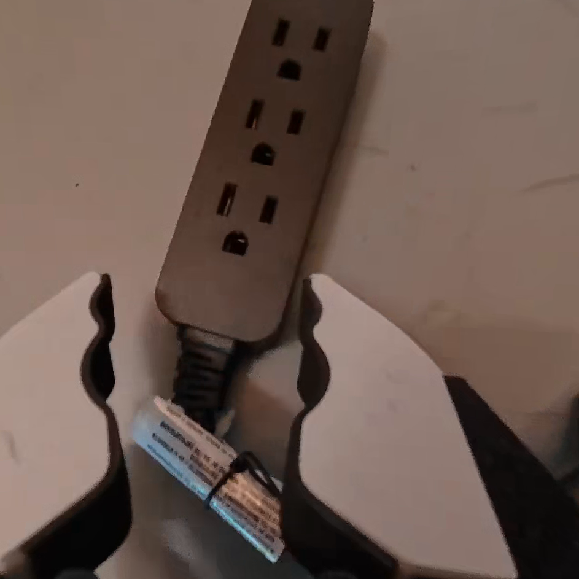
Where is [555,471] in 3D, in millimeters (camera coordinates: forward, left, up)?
(155, -75, -53)

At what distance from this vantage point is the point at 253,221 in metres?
0.147

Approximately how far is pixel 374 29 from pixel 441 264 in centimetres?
8.9

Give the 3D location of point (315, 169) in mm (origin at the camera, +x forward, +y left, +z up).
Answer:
(152, -6, 35)

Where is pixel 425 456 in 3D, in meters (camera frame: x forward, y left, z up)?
(0.078, -0.020, -0.026)

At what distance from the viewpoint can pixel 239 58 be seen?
0.524ft

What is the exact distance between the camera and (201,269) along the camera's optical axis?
0.467 feet

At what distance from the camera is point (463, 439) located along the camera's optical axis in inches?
3.23

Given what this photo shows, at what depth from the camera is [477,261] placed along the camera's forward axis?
0.170m

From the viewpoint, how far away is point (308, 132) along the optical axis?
155mm

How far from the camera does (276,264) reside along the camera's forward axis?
14.4cm

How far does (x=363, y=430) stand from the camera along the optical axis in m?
0.081

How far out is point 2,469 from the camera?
65 mm
